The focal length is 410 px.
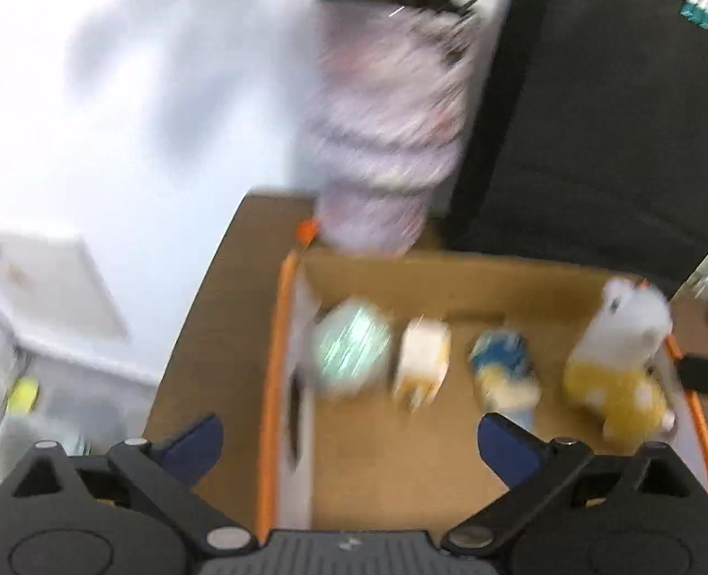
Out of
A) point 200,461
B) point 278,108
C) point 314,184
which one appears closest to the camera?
point 200,461

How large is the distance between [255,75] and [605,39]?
32.4 cm

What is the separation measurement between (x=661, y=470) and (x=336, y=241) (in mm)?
348

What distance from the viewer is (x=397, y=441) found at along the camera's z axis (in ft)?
0.920

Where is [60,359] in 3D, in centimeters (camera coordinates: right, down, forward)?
(-93.4, 21.2, 105.9)

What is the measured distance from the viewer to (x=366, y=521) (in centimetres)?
24.0

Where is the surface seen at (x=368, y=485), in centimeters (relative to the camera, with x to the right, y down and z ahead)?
(1.0, 13.3, 25.8)

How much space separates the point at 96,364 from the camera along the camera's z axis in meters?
0.984

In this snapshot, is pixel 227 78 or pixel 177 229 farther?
pixel 177 229

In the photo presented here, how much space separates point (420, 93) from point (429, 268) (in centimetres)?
13.1

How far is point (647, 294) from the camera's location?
24.1 centimetres

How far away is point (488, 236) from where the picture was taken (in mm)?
353

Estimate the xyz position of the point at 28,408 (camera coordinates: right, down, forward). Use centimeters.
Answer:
(-98.5, 34.3, 92.4)

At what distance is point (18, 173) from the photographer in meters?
0.490

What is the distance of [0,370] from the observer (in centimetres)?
89.5

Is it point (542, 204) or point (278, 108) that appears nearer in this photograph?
point (542, 204)

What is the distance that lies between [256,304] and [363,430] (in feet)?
0.475

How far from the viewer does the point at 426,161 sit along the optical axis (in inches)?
11.97

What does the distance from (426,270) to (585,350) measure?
5.59 inches

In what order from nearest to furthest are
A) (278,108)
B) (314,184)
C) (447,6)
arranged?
1. (447,6)
2. (278,108)
3. (314,184)

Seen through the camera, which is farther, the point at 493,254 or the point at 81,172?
the point at 81,172

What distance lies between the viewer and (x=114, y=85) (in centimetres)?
38.7

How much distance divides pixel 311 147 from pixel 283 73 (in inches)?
4.72
